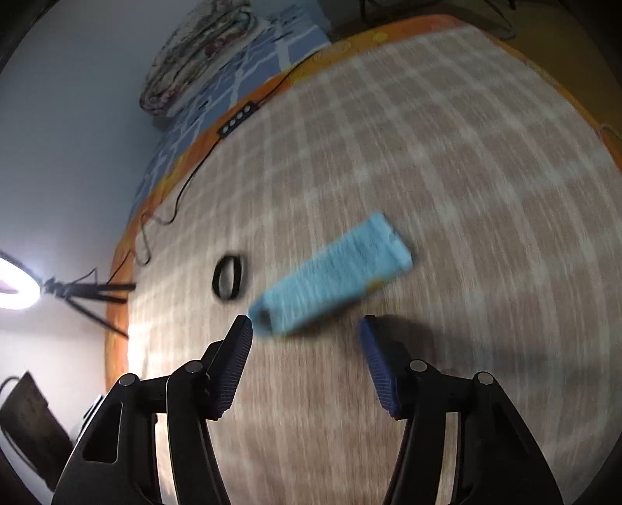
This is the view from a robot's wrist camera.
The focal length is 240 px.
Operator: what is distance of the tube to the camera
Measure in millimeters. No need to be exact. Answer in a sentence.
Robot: It's about 133 millimeters away.
